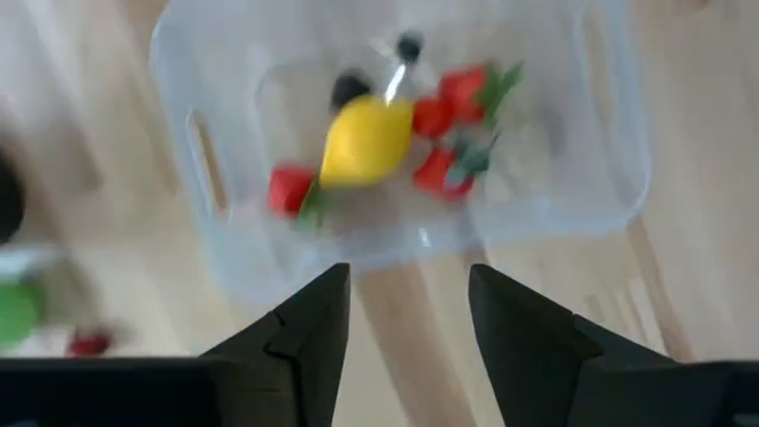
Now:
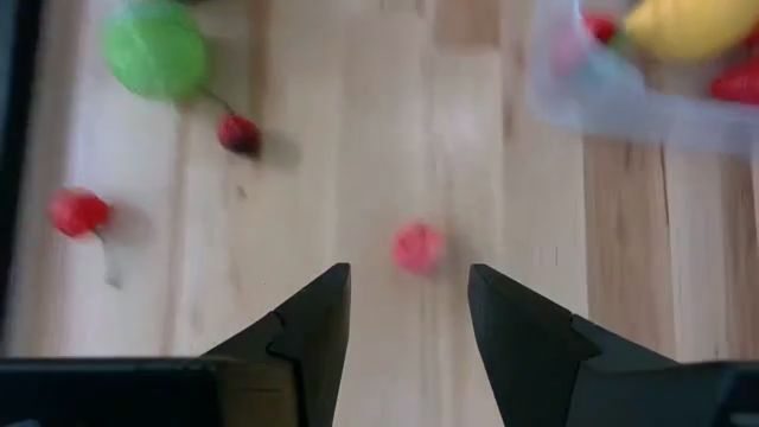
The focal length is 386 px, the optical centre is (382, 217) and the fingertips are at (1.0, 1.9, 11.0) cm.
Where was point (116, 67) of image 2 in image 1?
out of view
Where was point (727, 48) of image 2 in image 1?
[402, 158]
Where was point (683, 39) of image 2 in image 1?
[362, 167]
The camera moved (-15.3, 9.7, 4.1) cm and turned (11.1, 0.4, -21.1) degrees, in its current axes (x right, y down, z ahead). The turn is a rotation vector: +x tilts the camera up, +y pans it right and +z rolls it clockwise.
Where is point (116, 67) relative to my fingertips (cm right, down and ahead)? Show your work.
Same point in image 1: out of view, so can't triangulate
Depth ≈ 18.8 cm
Right of the camera ≈ -13.2 cm
Down from the camera ≈ -7.4 cm
From the fingertips = (right, down, depth) − fingertips = (-13.2, -7.4, 18.8) − (1.0, 1.9, 11.0) = (-14.2, -9.3, 7.8) cm
Between the fingers? no
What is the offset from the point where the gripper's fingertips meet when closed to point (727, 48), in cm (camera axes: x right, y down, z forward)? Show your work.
Same point in image 1: (402, 158)
Lens distortion: small
With the camera's turn undone = (402, 158) rotated by (-11.1, -0.4, 21.1) degrees = (405, 242)
Shift in x = 405 − 727 = -322 px
Pixels from centre = 405 − 382 = 23 px
Depth = (focal length × move right − pixels from centre × move ahead) / shift = (386 × (-15.3) − 23 × 4.1) / (-322) = (-5905.8 − 94.3) / (-322) = -6000.1 / (-322) = 18.6 cm
Right of the camera ≈ 16.9 cm
Down from the camera ≈ -8.3 cm
From the fingertips = (right, down, depth) − fingertips = (16.9, -8.3, 18.6) − (1.0, 1.9, 11.0) = (15.9, -10.2, 7.6) cm
Between the fingers? no
